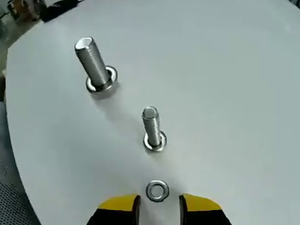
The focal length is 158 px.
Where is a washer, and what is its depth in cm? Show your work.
Pixel: (157, 190)
Edge pixels: (145, 191), (169, 191)
Size in pixels = 169 - 145 = 24 px
Actual size ~ 2.1 cm
Distance from the camera = focal length * actual size / size in pixels = 158 * 2.1 / 24 = 13.8 cm
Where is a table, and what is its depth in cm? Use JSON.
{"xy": [260, 97], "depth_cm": 16.1}
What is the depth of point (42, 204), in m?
0.12
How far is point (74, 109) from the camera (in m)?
0.17
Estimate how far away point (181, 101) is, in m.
0.16
